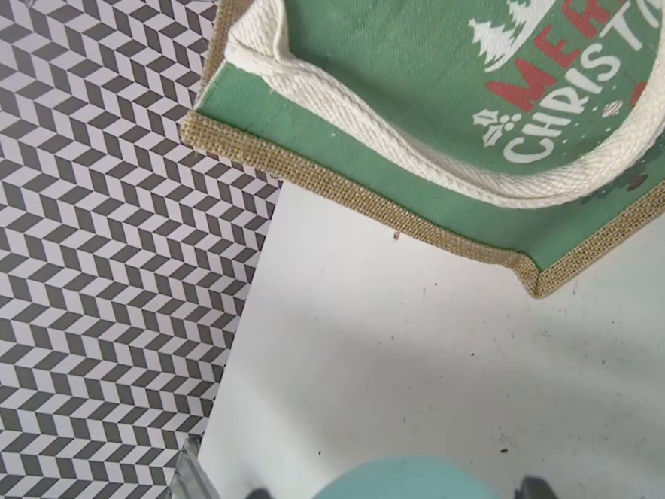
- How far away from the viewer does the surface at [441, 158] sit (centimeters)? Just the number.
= 19.2
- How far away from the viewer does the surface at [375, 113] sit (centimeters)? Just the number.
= 18.3
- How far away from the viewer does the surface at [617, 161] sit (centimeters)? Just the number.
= 17.7
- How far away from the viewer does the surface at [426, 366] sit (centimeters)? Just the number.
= 39.4
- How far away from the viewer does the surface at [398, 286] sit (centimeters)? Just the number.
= 45.1
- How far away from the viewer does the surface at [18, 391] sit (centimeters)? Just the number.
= 67.3
